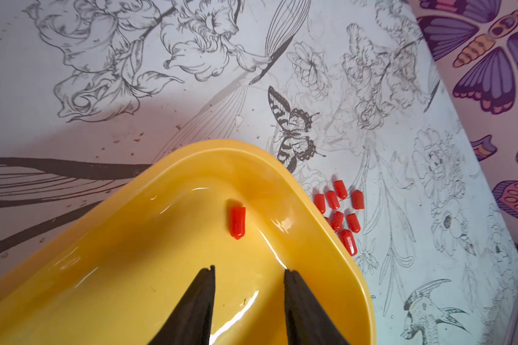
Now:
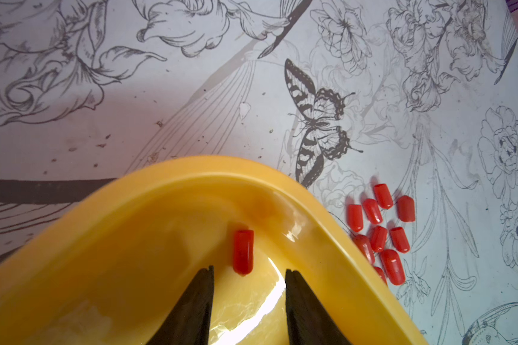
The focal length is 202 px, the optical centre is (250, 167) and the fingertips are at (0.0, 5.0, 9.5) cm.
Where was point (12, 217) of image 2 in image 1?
[72, 187]
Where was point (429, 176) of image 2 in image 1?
[376, 177]
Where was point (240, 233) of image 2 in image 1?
[235, 207]
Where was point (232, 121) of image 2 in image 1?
[230, 128]
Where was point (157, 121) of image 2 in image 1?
[176, 125]
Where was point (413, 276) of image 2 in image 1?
[365, 253]
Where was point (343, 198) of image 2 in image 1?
[311, 189]
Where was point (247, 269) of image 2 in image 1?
[241, 233]
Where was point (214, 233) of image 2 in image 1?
[216, 207]
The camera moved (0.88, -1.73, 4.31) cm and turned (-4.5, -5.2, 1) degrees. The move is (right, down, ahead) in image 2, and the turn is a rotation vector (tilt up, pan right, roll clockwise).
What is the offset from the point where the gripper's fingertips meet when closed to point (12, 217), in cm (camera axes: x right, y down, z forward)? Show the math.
Same point in image 1: (72, 187)
Lens distortion: small
Corrected for the turn = (72, 187) rotated by (4.5, 5.2, -1) degrees = (103, 173)
Shift in x = 103 - 12 = 91 px
Pixels from centre = 103 - 250 = -147 px
Depth = (focal length * move right - pixels from centre * move ahead) / shift = (202 * 0.88 - (-147) * 4.31) / 91 = (177.76 - (-633.57)) / 91 = 811.33 / 91 = 8.9 cm
Right of the camera = (x - centre x) * depth / focal length = (12 - 250) * 8.9 / 202 = -10.5 cm
Down from the camera = (y - centre y) * depth / focal length = (217 - 167) * 8.9 / 202 = 2.2 cm
From the fingertips = (right, down, depth) - fingertips = (-10.5, 2.2, 8.9) - (0.0, 5.0, 9.5) = (-10.5, -2.8, -0.6) cm
Between the fingers? no
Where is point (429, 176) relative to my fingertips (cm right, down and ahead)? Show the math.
Same point in image 1: (376, 177)
Lens distortion: small
Corrected for the turn = (376, 177) rotated by (4.5, 5.2, -1) degrees = (403, 159)
Shift in x = 403 - 429 = -26 px
Pixels from centre = 403 - 250 = 153 px
Depth = (focal length * move right - pixels from centre * move ahead) / shift = (202 * 0.88 - 153 * 4.31) / (-26) = (177.76 - 659.43) / (-26) = -481.67 / (-26) = 18.5 cm
Right of the camera: about 16.6 cm
Down from the camera: about 0.8 cm
From the fingertips = (right, down, depth) - fingertips = (16.6, 0.8, 18.5) - (0.0, 5.0, 9.5) = (16.6, -4.2, 9.0) cm
Between the fingers? no
